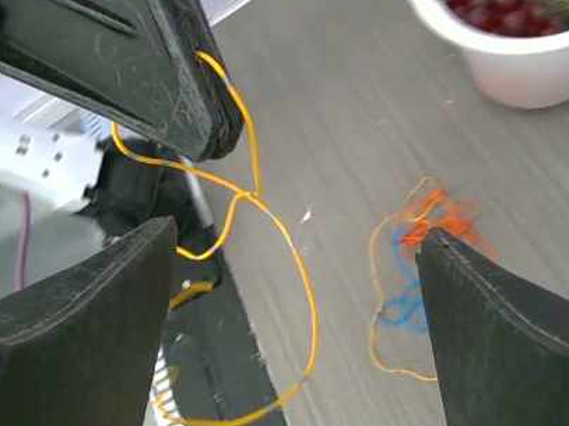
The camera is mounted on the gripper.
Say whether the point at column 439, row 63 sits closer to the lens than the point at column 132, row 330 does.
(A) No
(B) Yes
A
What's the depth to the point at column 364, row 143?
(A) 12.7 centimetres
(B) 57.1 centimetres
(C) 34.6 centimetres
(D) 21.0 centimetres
B
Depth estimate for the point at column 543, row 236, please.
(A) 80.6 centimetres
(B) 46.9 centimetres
B
